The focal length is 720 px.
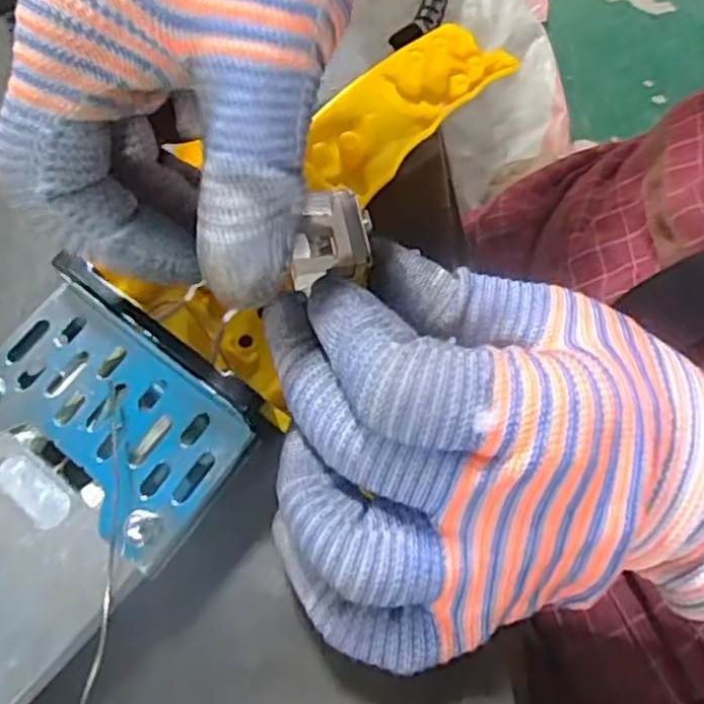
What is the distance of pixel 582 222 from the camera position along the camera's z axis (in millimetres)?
353

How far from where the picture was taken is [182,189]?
0.631 feet

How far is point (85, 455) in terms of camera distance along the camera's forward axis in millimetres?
206

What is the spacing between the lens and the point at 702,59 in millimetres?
1250

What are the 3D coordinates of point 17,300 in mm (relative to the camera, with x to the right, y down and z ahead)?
(-113, -21, 246)

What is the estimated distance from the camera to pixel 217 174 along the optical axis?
0.161 metres

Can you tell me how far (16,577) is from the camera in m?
0.197

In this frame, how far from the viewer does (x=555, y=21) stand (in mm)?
1313

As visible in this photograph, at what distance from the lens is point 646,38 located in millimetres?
1286

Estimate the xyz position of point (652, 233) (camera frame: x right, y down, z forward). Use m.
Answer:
(0.130, -0.054, 0.303)

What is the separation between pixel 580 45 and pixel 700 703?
127.1cm

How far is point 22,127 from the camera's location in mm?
150

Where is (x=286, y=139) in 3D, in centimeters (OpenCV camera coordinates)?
(-1.5, -5.0, 15.8)
